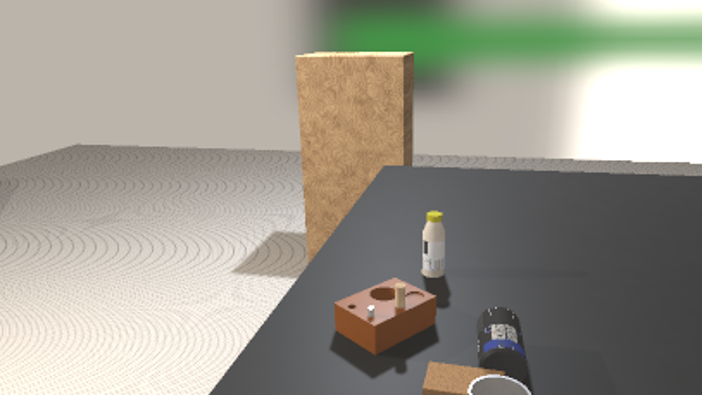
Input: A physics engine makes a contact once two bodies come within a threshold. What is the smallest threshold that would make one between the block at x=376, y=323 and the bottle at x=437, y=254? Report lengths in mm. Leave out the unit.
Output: 129
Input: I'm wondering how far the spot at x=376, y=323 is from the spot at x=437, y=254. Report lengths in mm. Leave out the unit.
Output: 293
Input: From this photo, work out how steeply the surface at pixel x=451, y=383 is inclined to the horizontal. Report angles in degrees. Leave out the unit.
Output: 2
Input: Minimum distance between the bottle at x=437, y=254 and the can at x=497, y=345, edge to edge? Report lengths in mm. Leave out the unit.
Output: 237
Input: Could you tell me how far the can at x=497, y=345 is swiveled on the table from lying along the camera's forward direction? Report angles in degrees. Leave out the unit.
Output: 12
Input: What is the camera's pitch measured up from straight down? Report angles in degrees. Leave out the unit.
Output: 73
